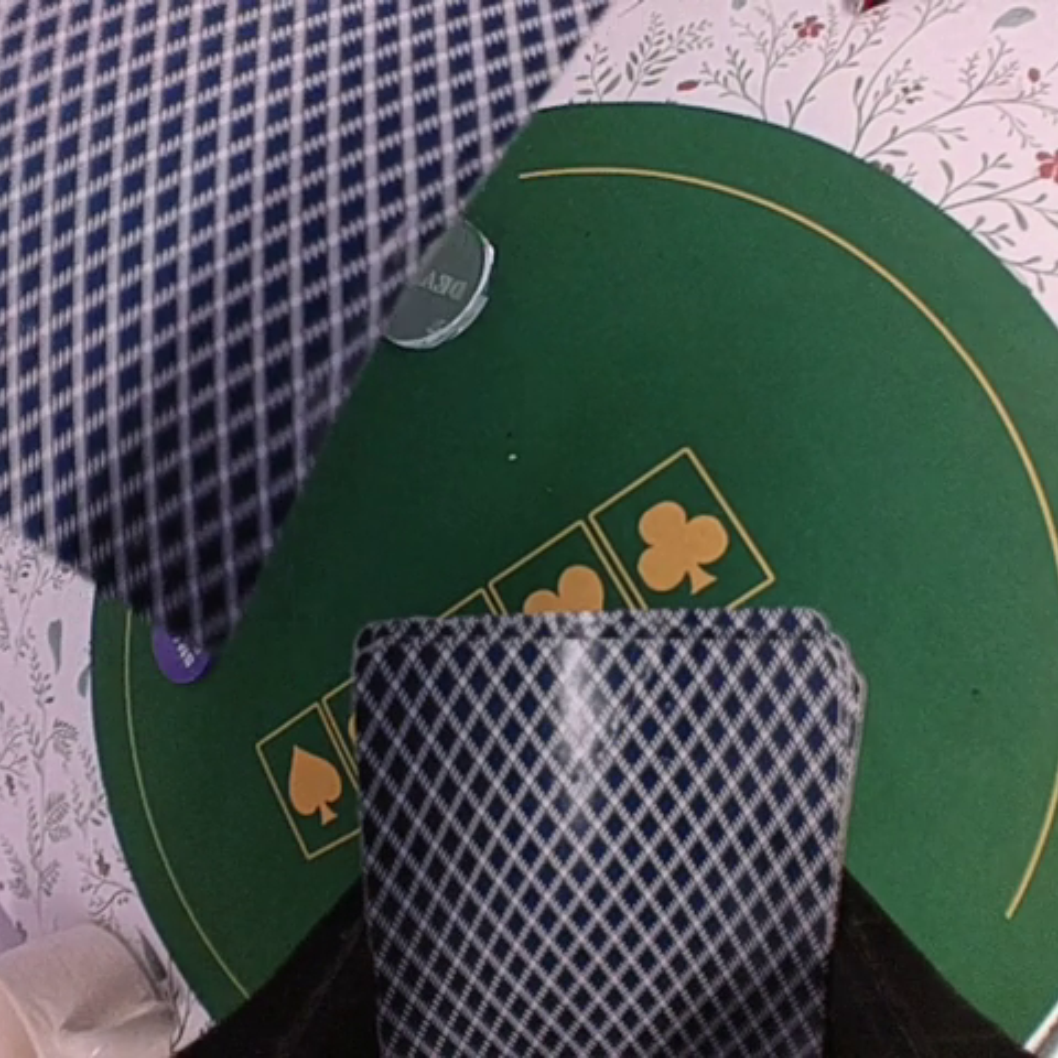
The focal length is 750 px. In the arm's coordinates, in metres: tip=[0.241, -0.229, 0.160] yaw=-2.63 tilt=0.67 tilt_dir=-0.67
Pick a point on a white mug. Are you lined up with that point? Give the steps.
White mug: at (67, 992)
Spot straight below the gripper: (605, 898)
Error right in the image ≈ -0.311 m
Error up in the image ≈ -0.153 m
Image right, in the arm's axes = (cos(yaw), sin(yaw)) = (cos(-2.63), sin(-2.63)) = (-0.872, -0.490)
Image up, in the arm's axes = (-sin(yaw), cos(yaw)) = (0.490, -0.872)
Move = error right * image right + error up * image up = -0.311 * (-0.872, -0.490) + (-0.153) * (0.490, -0.872) = (0.196, 0.286) m
Target = tip + move = (0.241, -0.229) + (0.196, 0.286) = (0.437, 0.057) m
Distance to move = sqrt(0.196^2 + 0.286^2) = 0.347 m
Lined up (within 0.02 m)? 0.347 >= 0.02, so no
